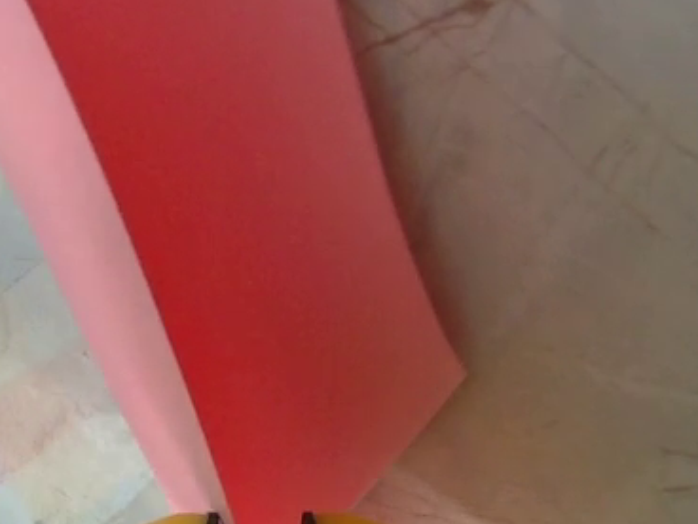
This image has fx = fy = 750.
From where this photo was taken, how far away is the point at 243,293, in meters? 0.071 meters.
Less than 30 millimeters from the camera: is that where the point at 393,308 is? No.
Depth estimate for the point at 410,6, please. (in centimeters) 6.6 centimeters.
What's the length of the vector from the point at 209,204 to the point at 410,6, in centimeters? 2.5 centimeters.
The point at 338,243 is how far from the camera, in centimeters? 7.6 centimeters.
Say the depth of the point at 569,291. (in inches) 2.8 inches.
